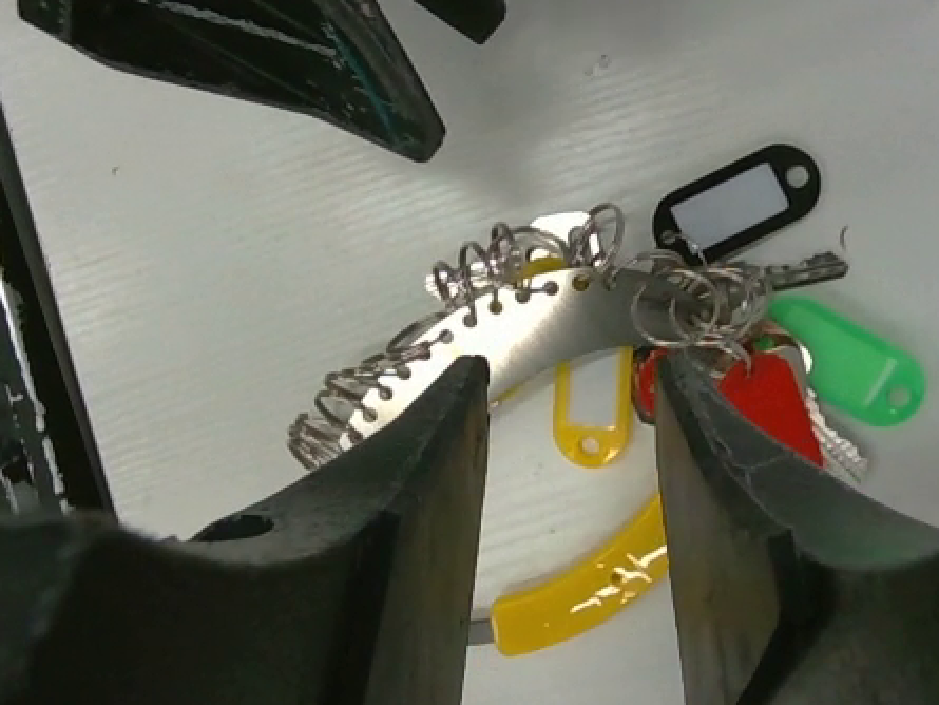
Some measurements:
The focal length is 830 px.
If the green-tagged key at (866, 378) drifted to the left in the image, would it gain clearance from the yellow segment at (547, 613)?
1) yes 2) no

2)

If you scatter-plot the objects' pixel coordinates on matplotlib's default y-up axes without inverting them, which of the green-tagged key at (866, 378) or the yellow segment is plotted higher?
1) the yellow segment 2) the green-tagged key

1)

Cropping slivers off the image's lower edge, which object is lost sooner, the yellow segment or the green-tagged key at (866, 378)?
1) the yellow segment 2) the green-tagged key

1)

Project the centers of the green-tagged key at (866, 378) and the yellow segment onto the image's horizontal axis. Which end of the resulting interval, right or left, comes from the green-tagged key at (866, 378)?
1) right 2) left

1)

